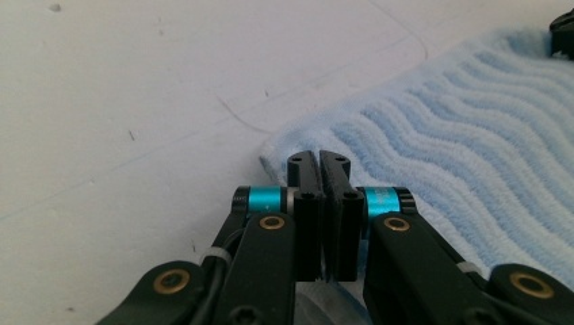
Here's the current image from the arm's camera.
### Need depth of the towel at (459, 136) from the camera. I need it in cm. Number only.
14.7

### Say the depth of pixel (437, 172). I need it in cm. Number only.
12.2

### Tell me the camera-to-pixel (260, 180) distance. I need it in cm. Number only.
11.9

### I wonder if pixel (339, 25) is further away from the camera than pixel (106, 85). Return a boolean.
True

